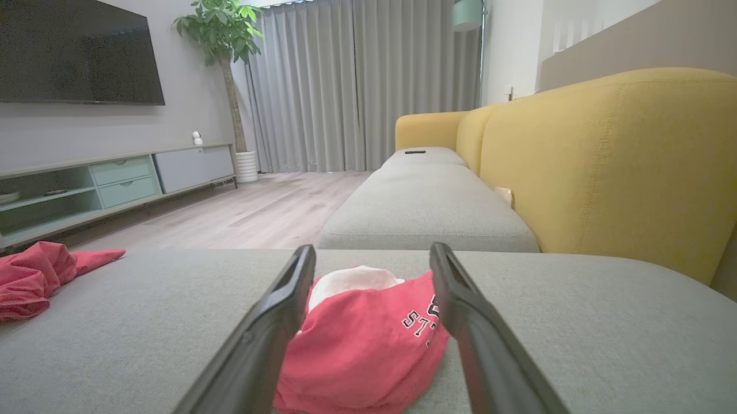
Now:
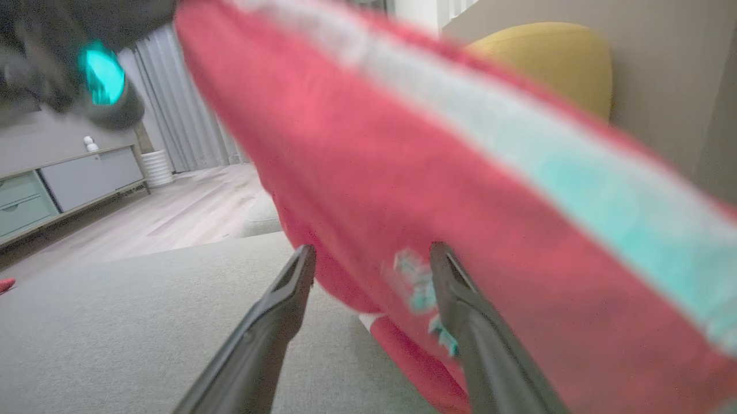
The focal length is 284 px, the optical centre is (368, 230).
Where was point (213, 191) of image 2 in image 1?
[290, 194]
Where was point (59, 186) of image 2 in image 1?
[167, 170]
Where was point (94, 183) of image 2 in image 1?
[194, 172]
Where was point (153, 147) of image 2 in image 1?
[246, 148]
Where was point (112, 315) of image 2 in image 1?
[207, 306]
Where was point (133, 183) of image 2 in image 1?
[225, 177]
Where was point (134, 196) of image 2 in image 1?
[223, 188]
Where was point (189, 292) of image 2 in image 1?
hidden
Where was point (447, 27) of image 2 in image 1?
[548, 61]
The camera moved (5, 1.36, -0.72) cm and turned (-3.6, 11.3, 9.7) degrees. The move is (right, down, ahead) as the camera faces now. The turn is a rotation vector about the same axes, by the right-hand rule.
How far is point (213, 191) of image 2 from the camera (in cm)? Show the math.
In image 1: (290, 194)
Lens distortion: small
Without the rotation = (290, 194) rotated by (3.6, -11.3, -9.7) degrees = (217, 192)
Disparity in x = 217 - 213 = 4 px, too small to triangulate
Depth ~ 255.1 cm
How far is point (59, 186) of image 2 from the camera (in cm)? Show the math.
In image 1: (167, 170)
Lens distortion: too large to triangulate
Depth ~ 188.4 cm
